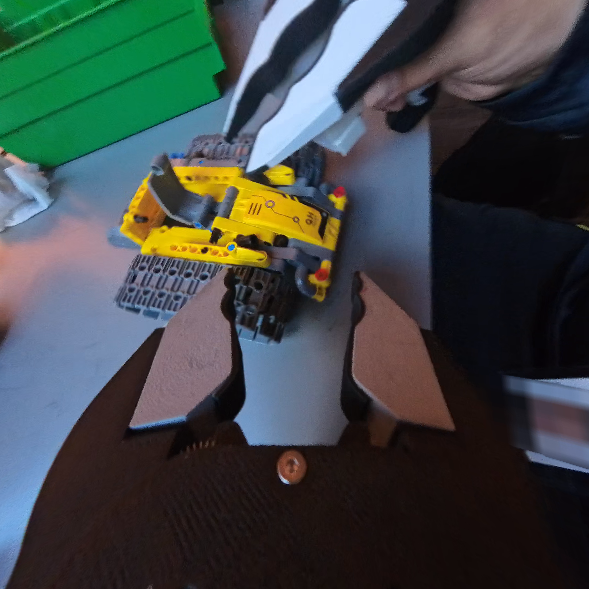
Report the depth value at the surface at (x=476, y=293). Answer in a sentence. Its depth is about 24 cm.
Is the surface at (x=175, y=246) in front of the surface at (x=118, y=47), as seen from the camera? yes
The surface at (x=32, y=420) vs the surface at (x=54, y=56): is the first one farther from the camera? no
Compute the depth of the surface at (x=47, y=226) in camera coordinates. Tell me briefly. Approximately 29 cm.
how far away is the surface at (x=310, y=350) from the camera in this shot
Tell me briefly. 17 cm, roughly.
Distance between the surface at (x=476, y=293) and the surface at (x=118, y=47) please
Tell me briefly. 42 cm
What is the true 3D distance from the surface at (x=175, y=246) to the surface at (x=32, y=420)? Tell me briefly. About 19 cm apart.
